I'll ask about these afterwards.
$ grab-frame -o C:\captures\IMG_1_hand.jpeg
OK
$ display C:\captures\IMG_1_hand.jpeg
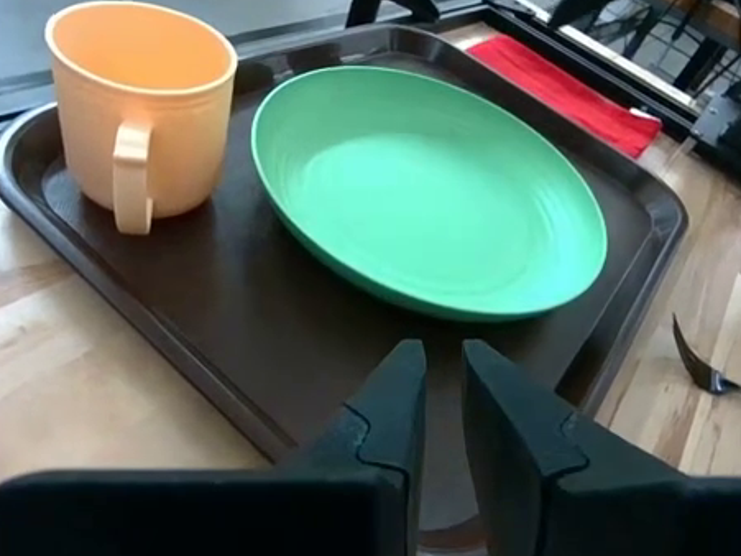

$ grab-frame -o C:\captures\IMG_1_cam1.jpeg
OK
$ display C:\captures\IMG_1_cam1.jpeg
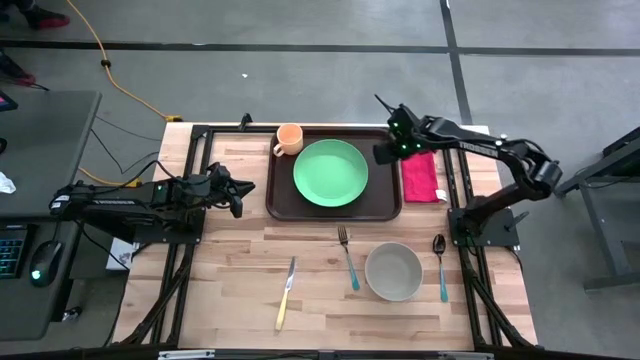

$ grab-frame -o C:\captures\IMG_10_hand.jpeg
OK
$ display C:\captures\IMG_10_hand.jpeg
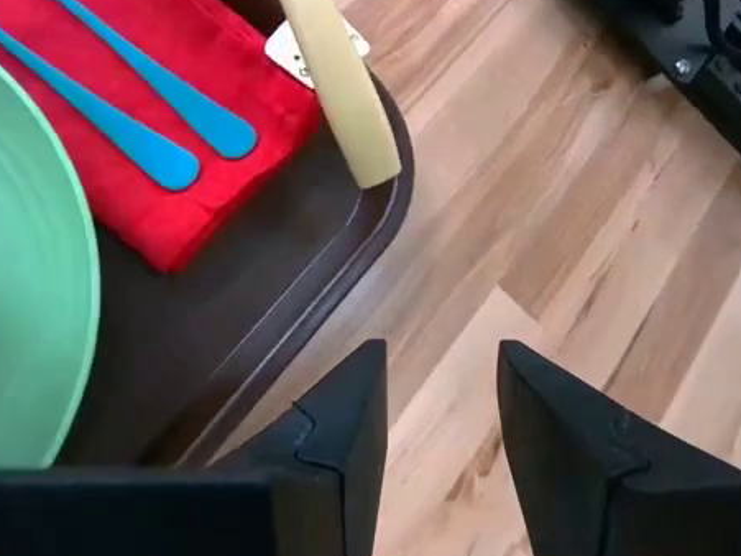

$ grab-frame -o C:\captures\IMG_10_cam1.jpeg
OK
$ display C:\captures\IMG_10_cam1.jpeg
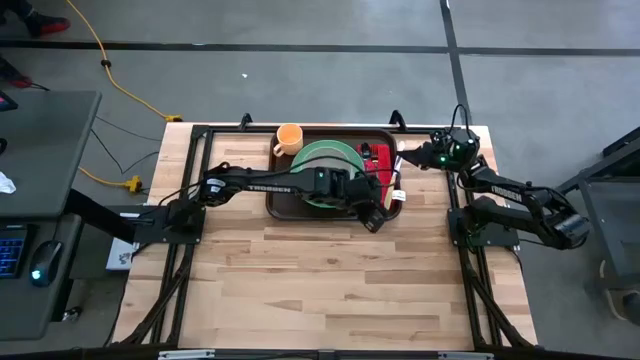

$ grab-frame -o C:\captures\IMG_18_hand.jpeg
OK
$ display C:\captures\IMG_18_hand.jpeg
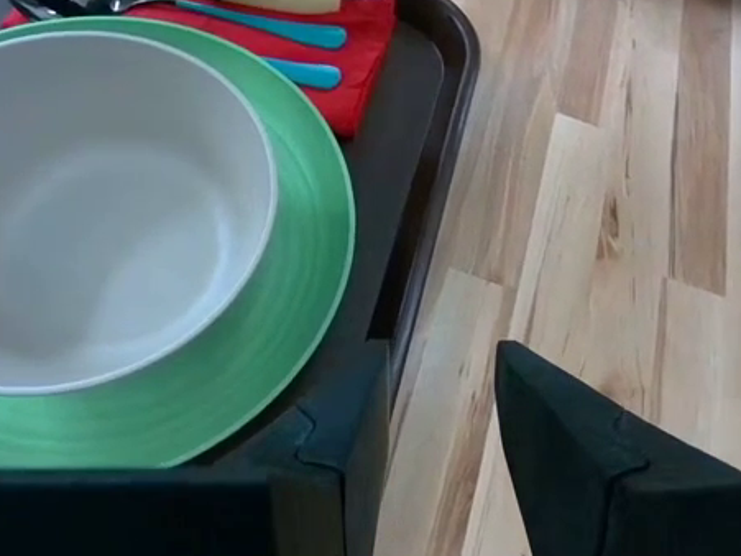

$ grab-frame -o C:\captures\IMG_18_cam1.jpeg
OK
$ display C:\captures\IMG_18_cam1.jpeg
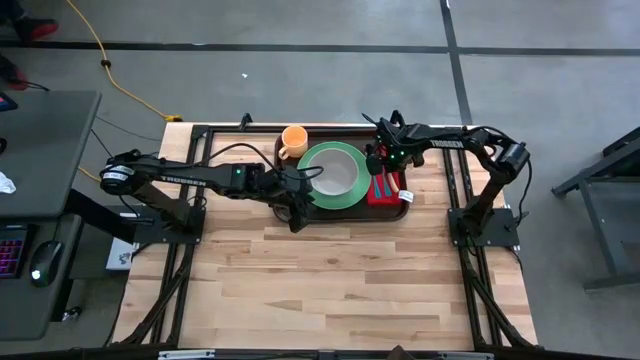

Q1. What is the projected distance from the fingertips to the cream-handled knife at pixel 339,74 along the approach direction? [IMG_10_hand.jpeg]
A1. 8.5 centimeters

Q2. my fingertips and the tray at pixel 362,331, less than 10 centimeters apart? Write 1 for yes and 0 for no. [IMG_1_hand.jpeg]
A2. 0

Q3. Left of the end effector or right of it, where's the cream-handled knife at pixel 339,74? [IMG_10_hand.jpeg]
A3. left

